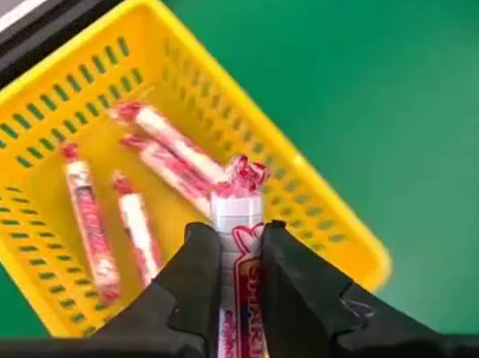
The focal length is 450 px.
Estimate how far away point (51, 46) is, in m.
0.24
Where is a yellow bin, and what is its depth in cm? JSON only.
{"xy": [134, 57], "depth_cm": 21.2}
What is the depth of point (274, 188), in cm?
19.7
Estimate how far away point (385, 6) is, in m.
0.25
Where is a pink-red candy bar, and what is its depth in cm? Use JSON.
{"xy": [104, 270], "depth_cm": 20.8}
